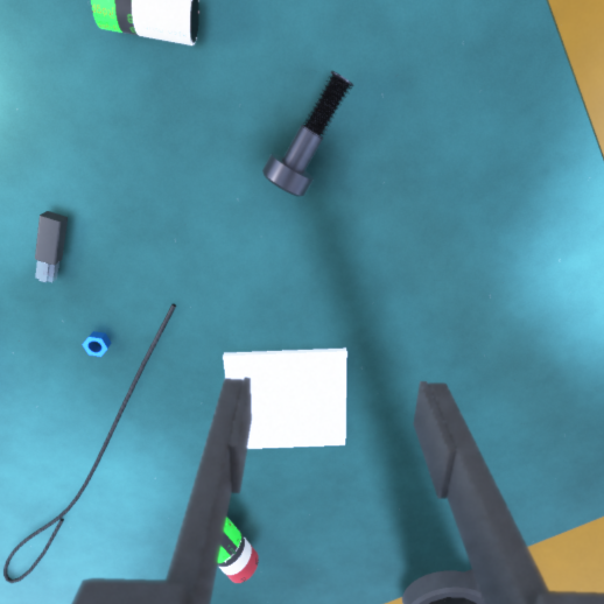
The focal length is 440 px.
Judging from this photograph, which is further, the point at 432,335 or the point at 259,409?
the point at 259,409

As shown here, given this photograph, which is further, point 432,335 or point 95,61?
point 432,335

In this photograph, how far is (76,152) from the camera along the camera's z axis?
27.8 cm

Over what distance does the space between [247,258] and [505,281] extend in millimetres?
189

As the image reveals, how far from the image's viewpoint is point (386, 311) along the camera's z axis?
33.5 centimetres

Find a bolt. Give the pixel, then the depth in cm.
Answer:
(307, 141), 25.7 cm

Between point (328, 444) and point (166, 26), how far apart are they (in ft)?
1.067

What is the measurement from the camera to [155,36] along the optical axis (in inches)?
9.29

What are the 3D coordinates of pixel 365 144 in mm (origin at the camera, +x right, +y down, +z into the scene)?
(41, -100, 280)

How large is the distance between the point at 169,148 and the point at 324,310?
0.155m

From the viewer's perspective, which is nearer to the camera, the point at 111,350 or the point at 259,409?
the point at 111,350

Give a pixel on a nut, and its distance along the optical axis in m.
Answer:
[93,348], 0.338 m

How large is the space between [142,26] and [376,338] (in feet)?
0.826

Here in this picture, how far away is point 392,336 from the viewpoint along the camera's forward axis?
0.345 meters

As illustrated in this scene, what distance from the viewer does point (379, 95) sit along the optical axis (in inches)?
10.54

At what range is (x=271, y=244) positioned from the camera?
30.9 cm

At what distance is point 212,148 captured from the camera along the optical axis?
0.916ft

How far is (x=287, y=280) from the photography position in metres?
0.321

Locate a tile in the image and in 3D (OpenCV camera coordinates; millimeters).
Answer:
(294, 395), at (-6, 76, 362)

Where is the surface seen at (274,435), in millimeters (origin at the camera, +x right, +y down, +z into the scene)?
(-23, 114, 381)

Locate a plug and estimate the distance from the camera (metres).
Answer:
(49, 245), 0.293 metres

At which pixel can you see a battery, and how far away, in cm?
(145,8), 22.3 cm
